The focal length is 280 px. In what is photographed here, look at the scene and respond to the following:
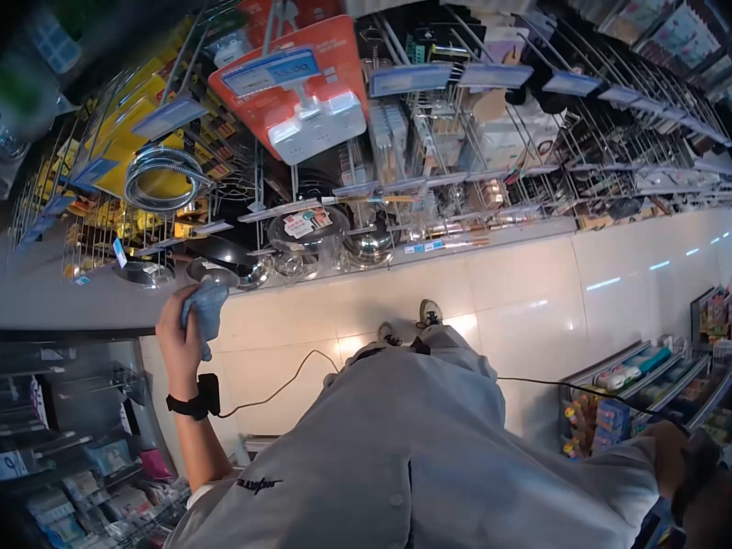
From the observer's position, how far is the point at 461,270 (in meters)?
1.588

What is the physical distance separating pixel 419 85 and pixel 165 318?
427 millimetres

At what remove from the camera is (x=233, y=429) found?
71.57 inches

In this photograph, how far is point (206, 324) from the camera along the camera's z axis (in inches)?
15.71

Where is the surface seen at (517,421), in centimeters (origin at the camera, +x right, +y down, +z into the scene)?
(104.5, 103.3, 156.2)

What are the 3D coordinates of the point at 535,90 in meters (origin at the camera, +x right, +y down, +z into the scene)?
(0.410, -0.451, 0.487)

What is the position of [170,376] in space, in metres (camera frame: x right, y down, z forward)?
(-0.286, 0.149, 0.318)

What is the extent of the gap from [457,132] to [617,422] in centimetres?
150.7

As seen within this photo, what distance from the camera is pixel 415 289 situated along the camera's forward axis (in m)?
1.601

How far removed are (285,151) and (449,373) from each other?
435 mm

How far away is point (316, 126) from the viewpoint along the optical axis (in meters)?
0.327

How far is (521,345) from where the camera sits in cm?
164.6

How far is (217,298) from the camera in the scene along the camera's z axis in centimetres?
40.8

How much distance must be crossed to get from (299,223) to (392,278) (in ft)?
2.612

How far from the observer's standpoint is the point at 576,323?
1.613 m

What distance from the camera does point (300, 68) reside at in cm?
18.8

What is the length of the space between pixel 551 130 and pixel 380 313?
1.307 metres
